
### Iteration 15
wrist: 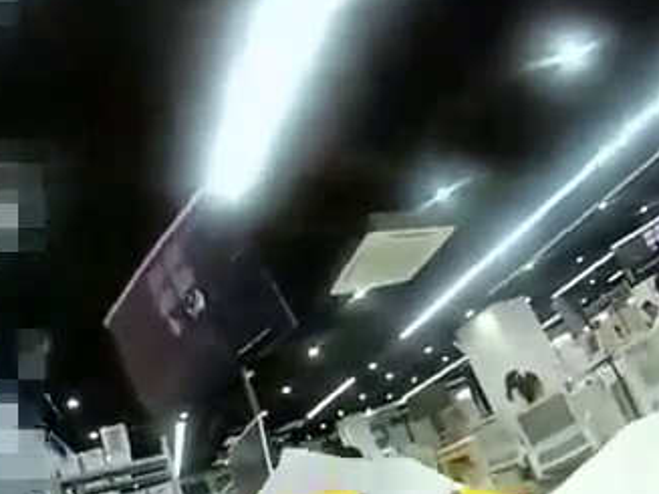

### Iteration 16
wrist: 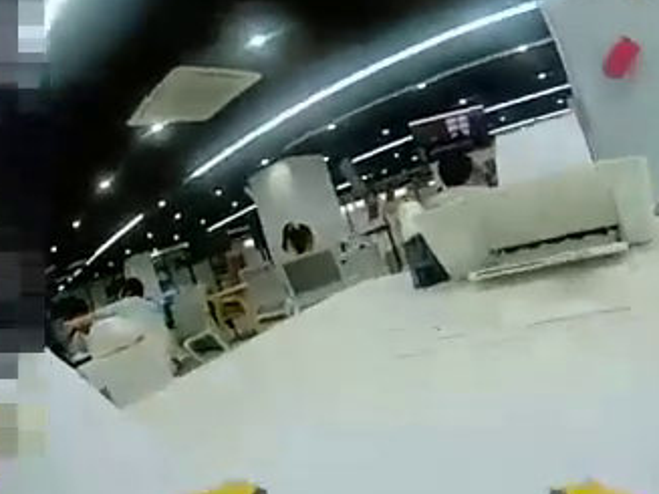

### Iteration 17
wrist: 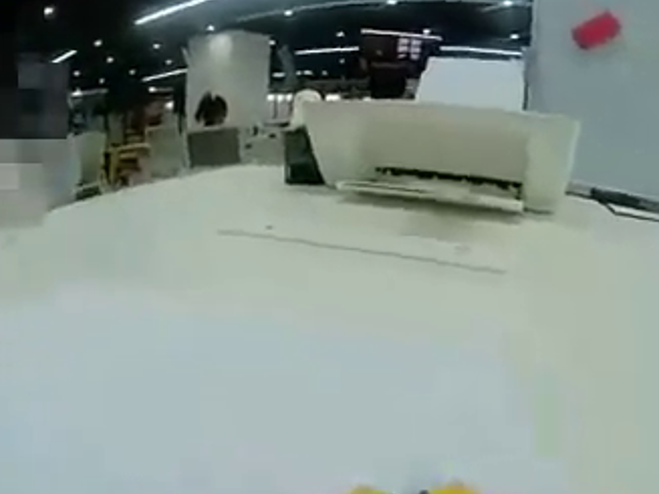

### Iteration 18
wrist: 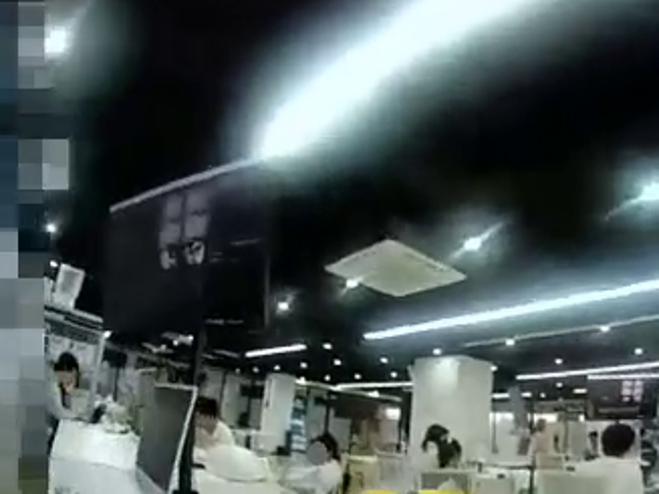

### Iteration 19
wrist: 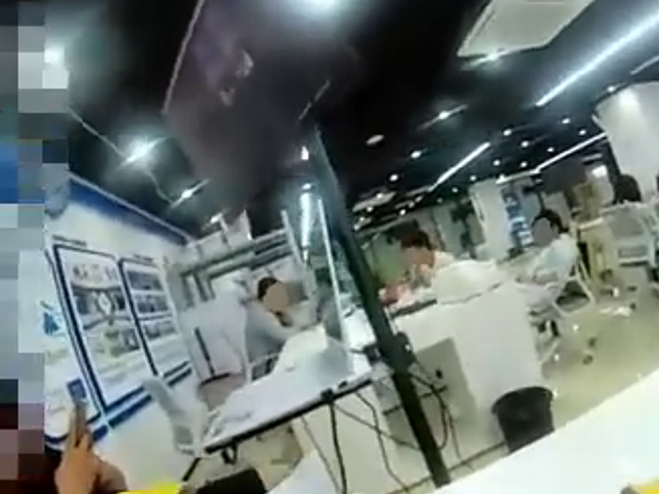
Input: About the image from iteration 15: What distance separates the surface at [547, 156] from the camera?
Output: 3.32 meters
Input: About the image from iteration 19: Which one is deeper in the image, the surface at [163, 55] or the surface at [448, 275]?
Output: the surface at [163, 55]
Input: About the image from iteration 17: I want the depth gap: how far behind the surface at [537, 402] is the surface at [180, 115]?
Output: 4.90 meters
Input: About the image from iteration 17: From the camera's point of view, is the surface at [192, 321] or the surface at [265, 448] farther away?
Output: the surface at [192, 321]
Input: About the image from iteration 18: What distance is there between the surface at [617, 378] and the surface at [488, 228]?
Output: 1.52 meters
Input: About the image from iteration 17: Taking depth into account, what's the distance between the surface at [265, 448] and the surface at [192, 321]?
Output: 0.12 meters
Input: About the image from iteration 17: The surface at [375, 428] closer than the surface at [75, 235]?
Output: yep
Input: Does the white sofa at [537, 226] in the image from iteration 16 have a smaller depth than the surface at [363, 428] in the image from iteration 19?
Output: yep
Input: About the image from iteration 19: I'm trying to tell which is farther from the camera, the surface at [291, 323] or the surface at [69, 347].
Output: the surface at [291, 323]
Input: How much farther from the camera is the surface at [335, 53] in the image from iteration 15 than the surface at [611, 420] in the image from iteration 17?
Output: 1.97 meters
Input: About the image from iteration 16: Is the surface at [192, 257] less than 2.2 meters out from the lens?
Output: nope
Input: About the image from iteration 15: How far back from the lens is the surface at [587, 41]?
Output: 2.34 meters
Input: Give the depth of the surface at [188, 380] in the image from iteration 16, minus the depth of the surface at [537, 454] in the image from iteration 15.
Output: -1.63 meters
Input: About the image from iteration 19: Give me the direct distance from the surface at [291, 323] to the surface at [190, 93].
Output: 3.02 meters
